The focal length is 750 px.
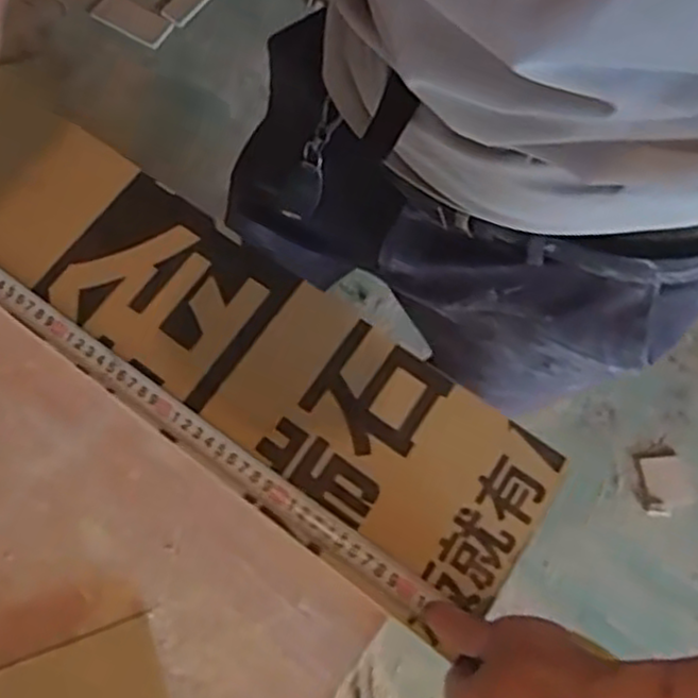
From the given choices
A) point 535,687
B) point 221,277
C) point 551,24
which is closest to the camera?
point 551,24

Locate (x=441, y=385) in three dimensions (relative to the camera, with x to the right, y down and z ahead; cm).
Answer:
(6.1, 2.3, 56.2)

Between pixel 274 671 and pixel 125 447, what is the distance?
6.79 inches

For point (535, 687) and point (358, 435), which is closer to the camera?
point (535, 687)

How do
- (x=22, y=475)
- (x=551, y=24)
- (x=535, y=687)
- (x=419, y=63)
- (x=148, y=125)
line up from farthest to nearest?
(x=148, y=125)
(x=22, y=475)
(x=535, y=687)
(x=419, y=63)
(x=551, y=24)

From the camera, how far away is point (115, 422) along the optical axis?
520mm

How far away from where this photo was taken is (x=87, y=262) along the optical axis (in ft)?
1.795

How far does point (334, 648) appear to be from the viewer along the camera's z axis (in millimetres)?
503

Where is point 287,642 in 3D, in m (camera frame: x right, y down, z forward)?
(-0.044, 0.184, 0.500)

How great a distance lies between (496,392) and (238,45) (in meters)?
1.141

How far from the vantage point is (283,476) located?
0.524 metres

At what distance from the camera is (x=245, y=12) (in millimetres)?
1537

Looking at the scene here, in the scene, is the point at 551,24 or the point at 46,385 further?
the point at 46,385

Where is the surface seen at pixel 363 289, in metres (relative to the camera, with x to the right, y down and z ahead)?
(0.016, -0.114, 1.373)

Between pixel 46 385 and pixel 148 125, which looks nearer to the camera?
pixel 46 385

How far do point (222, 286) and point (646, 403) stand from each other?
3.283ft

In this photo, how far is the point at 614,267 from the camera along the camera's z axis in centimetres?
48.3

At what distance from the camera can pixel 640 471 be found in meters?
1.341

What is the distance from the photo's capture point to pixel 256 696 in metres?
0.489

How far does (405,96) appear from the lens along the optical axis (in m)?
0.417

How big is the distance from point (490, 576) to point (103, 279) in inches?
13.31

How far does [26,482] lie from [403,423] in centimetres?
26.6

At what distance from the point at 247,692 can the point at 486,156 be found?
1.160 feet
